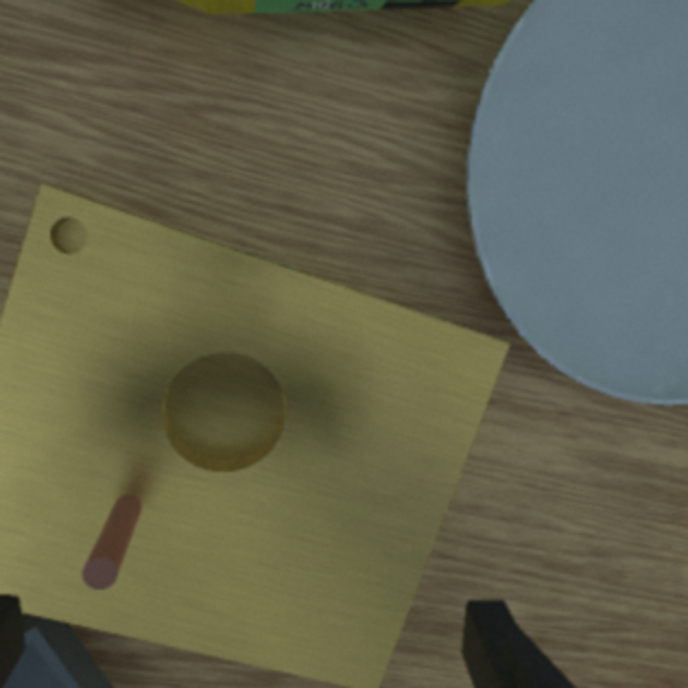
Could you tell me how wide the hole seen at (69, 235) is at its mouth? Around 1.1 centimetres.
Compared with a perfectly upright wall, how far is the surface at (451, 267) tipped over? Around 90°.
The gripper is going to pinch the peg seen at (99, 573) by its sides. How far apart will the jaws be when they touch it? Around 0.9 centimetres.
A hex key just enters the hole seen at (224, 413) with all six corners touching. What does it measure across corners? Around 3.8 centimetres.
